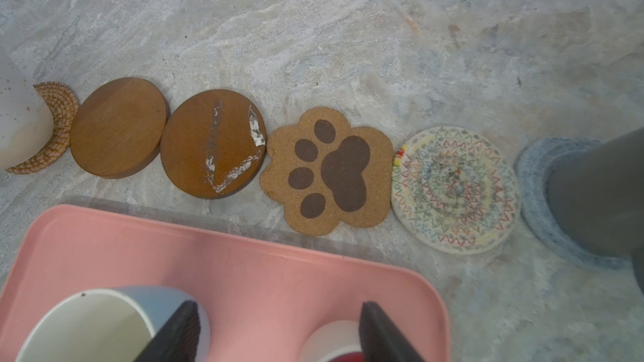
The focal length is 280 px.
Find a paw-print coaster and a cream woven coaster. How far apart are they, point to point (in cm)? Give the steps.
Paw-print coaster: pixel (327, 173), depth ≈ 26.8 cm
Cream woven coaster: pixel (453, 189), depth ≈ 24.6 cm
Difference across the image ≈ 11.0 cm
Depth difference = 26.8 - 24.6 = 2.2 cm
Total distance = √(difference across the image² + depth difference²) = √(11.0² + 2.2²) = 11.2 cm
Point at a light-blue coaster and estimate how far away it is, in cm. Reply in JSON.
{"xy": [532, 185], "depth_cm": 24.0}
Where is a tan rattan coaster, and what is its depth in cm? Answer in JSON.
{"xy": [55, 117], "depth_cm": 32.0}
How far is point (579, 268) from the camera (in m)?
0.221
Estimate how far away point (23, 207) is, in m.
0.296
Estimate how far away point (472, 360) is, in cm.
21.1
